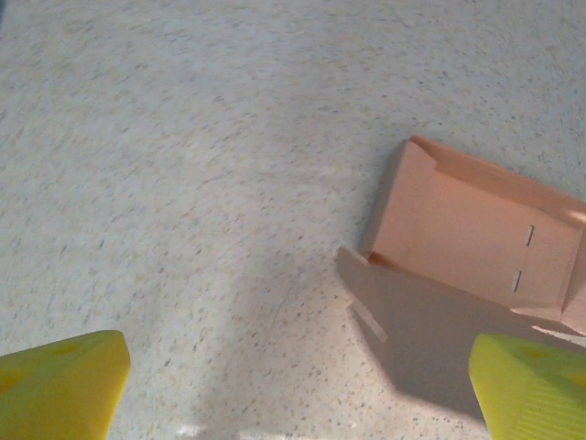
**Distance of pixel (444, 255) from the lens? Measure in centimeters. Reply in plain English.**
Pixel (444, 255) has a depth from the camera of 32.8 cm.

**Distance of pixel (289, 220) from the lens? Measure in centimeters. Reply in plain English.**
Pixel (289, 220) has a depth from the camera of 32.6 cm.

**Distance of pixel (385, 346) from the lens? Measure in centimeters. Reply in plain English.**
Pixel (385, 346) has a depth from the camera of 17.1 cm.

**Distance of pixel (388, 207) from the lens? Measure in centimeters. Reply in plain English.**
Pixel (388, 207) has a depth from the camera of 28.4 cm.

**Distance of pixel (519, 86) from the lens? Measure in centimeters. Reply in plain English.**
Pixel (519, 86) has a depth from the camera of 35.1 cm.

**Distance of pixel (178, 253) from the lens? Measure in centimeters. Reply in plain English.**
Pixel (178, 253) has a depth from the camera of 31.8 cm.

